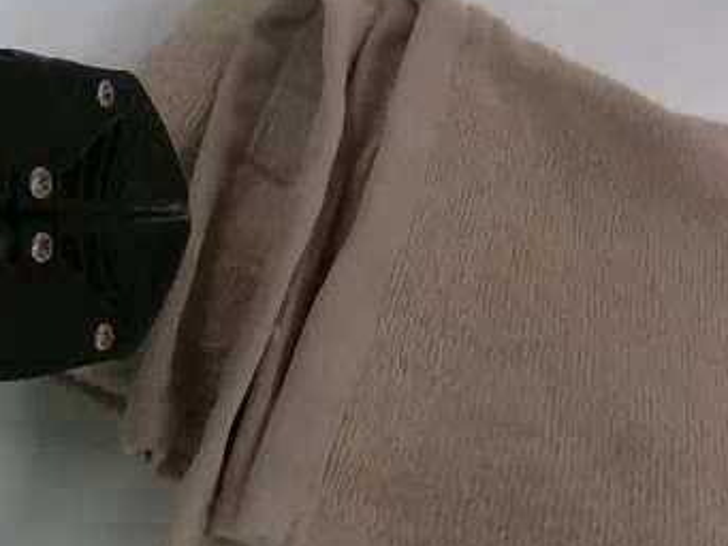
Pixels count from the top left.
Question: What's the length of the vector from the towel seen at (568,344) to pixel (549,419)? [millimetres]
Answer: Looks like 22 mm.

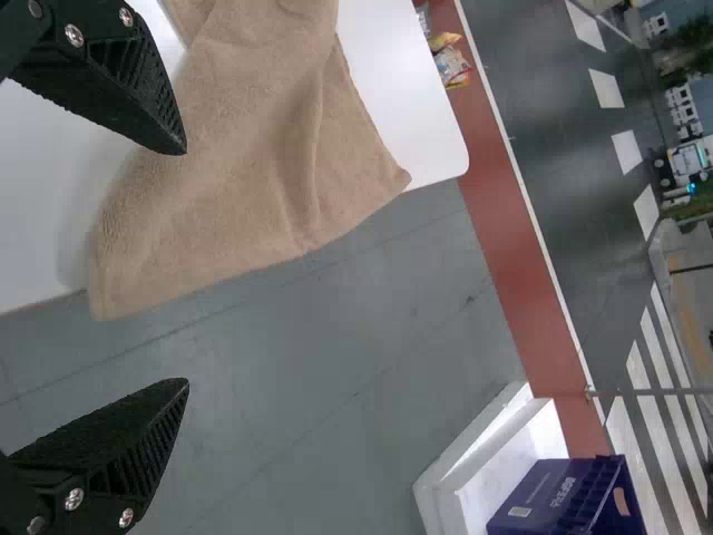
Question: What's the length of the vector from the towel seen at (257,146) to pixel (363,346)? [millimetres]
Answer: Looks like 1216 mm.

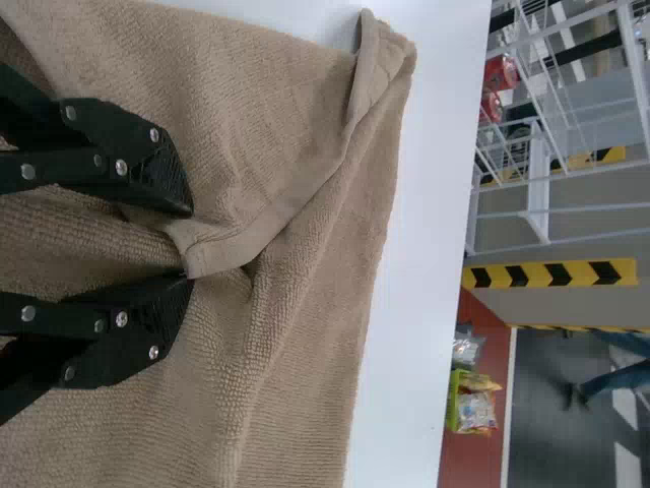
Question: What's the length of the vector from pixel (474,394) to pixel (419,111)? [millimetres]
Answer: Looks like 1620 mm.

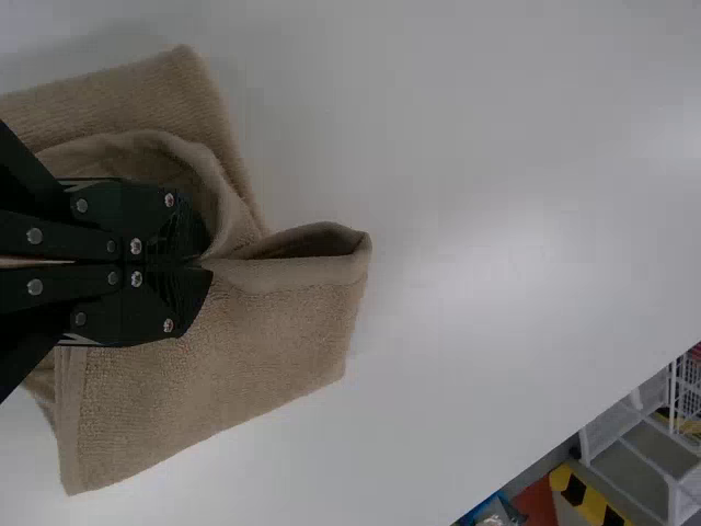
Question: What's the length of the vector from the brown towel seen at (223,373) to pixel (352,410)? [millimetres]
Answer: Looks like 153 mm.

